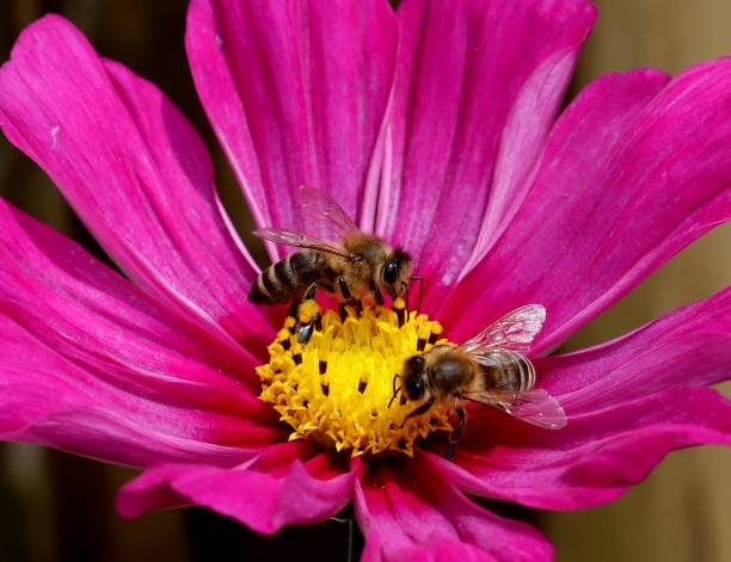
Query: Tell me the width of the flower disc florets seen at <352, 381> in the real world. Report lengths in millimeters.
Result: 18mm
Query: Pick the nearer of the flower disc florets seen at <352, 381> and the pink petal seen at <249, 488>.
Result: the pink petal
